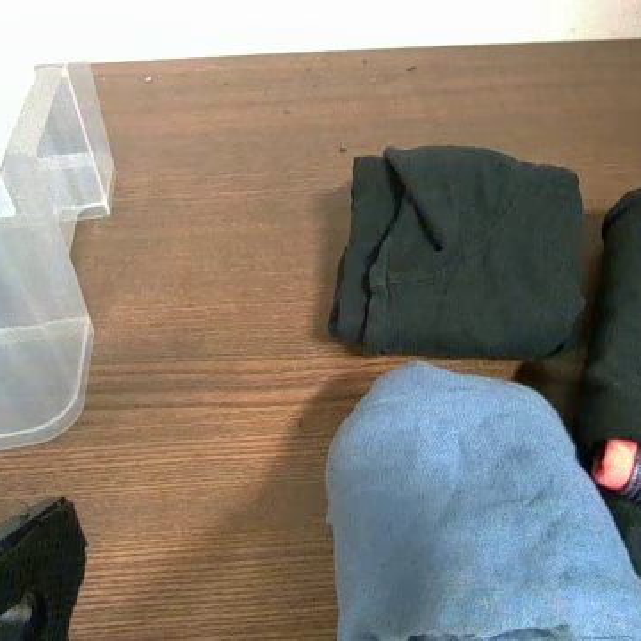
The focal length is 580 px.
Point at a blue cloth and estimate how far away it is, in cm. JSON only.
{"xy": [481, 552], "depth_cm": 15.4}
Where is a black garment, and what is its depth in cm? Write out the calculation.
Location: (458, 269)
Opposite edges: (348, 246), (578, 258)
Apparent span = sqrt((578 - 348)^2 + (258 - 246)^2) = 230 px
Real span ≈ 11.3 cm
Distance from the camera = focal length * real span / apparent span = 580 * 11.3 / 230 = 28.5 cm
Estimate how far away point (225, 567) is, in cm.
22.3
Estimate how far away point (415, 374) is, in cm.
21.2
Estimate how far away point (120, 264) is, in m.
0.349
